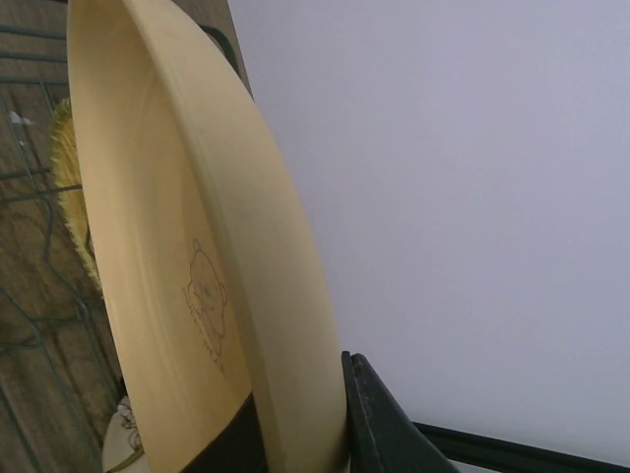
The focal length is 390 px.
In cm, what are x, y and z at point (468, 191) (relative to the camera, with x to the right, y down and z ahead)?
(17.4, -5.0, 43.1)

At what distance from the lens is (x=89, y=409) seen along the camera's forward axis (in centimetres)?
30.9

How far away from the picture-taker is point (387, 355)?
1.878 feet

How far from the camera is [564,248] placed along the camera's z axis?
1.327ft

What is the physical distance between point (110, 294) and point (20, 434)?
174mm

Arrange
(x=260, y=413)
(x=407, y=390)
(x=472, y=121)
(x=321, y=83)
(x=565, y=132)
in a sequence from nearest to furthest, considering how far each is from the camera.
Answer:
(x=260, y=413)
(x=565, y=132)
(x=472, y=121)
(x=321, y=83)
(x=407, y=390)

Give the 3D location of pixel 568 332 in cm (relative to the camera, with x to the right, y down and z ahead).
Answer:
(29.3, 11.0, 43.6)

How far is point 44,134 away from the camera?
291 mm

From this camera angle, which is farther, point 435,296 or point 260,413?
point 435,296

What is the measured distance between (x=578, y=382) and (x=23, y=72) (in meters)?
0.630

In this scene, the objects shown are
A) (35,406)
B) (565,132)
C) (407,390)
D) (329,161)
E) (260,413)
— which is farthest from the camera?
(407,390)

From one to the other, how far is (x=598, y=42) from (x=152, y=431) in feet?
1.445

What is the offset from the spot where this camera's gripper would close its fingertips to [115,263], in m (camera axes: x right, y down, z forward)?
(-0.097, -0.021, 0.089)

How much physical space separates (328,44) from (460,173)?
212 millimetres

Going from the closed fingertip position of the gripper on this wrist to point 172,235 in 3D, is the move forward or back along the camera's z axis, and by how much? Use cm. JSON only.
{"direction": "forward", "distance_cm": 6.9}

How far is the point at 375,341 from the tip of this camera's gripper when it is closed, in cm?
50.2

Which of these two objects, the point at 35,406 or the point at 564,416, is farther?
the point at 564,416

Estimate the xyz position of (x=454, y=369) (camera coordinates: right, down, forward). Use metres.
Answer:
(0.195, 0.183, 0.527)

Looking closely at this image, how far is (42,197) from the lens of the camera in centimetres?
28.6

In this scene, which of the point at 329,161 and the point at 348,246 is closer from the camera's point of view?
the point at 329,161

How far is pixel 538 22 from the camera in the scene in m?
0.345

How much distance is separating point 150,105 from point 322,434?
0.132 m

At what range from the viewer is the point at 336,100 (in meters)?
0.463

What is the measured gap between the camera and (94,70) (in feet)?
0.479

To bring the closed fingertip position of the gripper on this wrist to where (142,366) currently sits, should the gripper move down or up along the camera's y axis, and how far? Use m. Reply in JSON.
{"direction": "down", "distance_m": 0.027}

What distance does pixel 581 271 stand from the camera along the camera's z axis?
15.94 inches

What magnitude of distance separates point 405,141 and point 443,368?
31.7 centimetres
